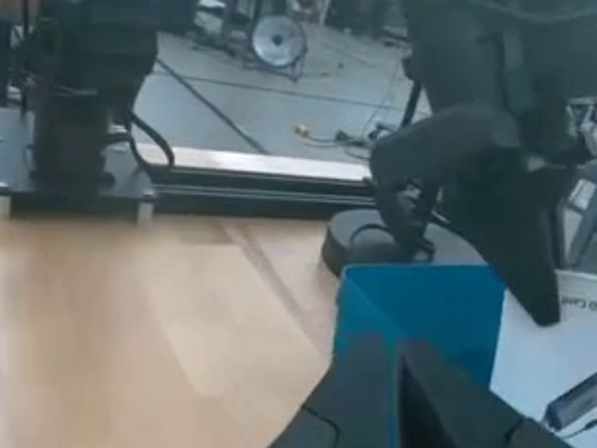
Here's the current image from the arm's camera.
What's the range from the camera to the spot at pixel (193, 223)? approximately 57.0 cm
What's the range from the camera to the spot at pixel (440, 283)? approximately 43.0 cm
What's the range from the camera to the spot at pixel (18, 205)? approximately 50.3 cm
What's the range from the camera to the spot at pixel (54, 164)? approximately 52.1 cm
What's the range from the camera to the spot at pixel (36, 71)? approximately 50.7 cm
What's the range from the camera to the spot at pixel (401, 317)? approximately 42.1 cm
